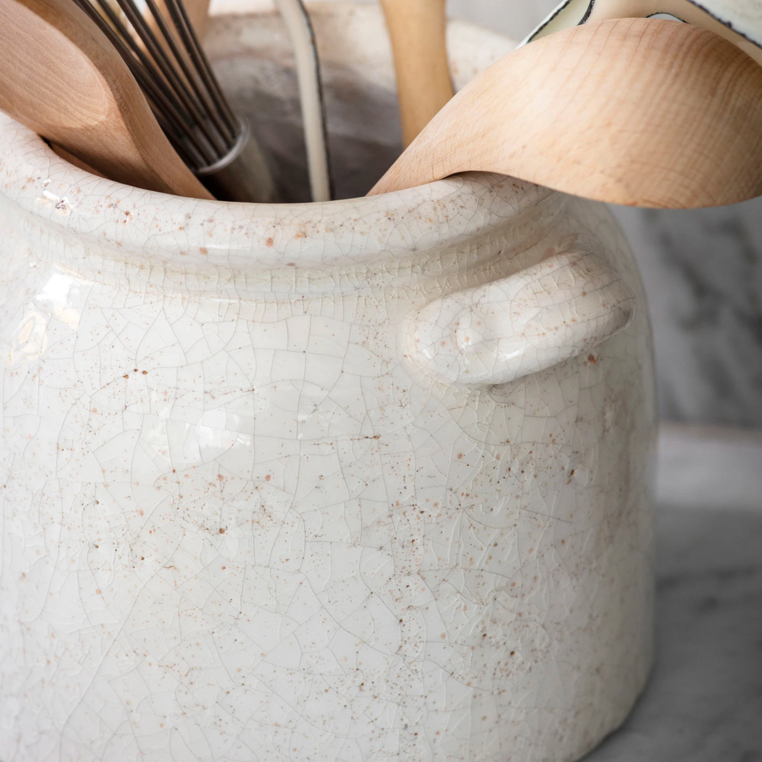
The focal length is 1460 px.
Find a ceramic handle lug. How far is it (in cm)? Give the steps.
Pixel: (522, 322)
Endpoints: (408, 354), (629, 290)
Apparent size = sqrt((629 - 408)^2 + (354 - 290)^2) = 230 px
Actual size ≈ 5.8 cm
Distance = focal length * actual size / apparent size = 1460 * 5.8 / 230 = 36.8 cm
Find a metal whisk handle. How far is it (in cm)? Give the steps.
Pixel: (240, 172)
Endpoints: (238, 200), (244, 119)
Apparent size = sqrt((244 - 238)^2 + (200 - 119)^2) = 81 px
Actual size ≈ 2.6 cm
Distance = focal length * actual size / apparent size = 1460 * 2.6 / 81 = 46.9 cm
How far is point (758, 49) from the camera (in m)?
0.363
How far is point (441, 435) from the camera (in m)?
0.371
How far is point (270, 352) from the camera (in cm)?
36.5
